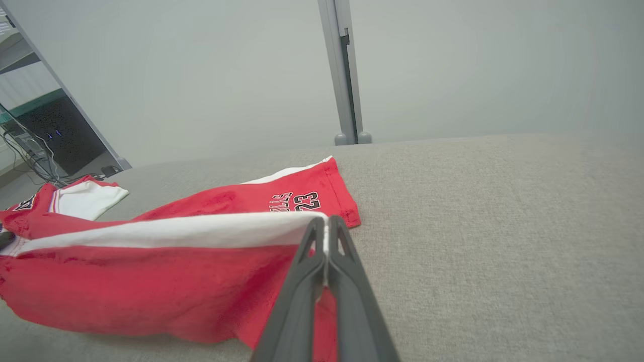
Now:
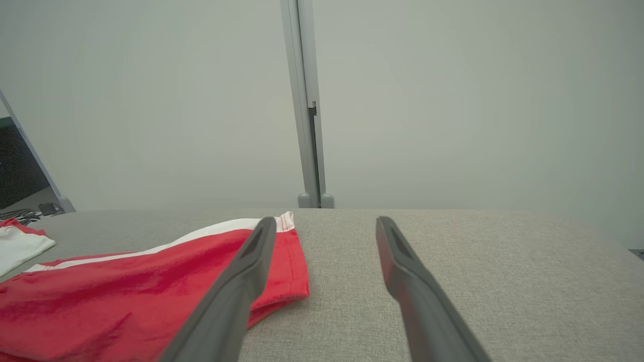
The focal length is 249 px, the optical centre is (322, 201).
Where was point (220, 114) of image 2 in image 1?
[249, 57]
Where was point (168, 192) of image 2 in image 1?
[211, 144]
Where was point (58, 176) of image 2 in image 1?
[112, 139]
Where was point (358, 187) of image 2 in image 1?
[397, 122]
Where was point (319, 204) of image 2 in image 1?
[356, 142]
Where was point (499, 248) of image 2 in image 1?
[556, 168]
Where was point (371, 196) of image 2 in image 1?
[411, 131]
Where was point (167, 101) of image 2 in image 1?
[197, 50]
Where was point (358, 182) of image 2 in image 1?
[397, 116]
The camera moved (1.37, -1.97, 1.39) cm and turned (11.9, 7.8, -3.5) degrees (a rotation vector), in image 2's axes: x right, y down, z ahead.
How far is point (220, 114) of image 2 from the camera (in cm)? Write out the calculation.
Match in image 1: (249, 57)
Lens distortion: small
Corrected for the turn = (249, 57) rotated by (-11.9, -7.8, 3.5) degrees = (226, 110)
Parallax in x = 226 - 220 = 6 px, too small to triangulate
Depth by eye ~ 69.3 cm
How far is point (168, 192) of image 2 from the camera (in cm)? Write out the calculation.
Match in image 1: (211, 144)
Lens distortion: small
Corrected for the turn = (211, 144) rotated by (-11.9, -7.8, 3.5) degrees = (174, 187)
Parallax in x = 174 - 168 = 6 px, too small to triangulate
Depth by eye ~ 85.7 cm
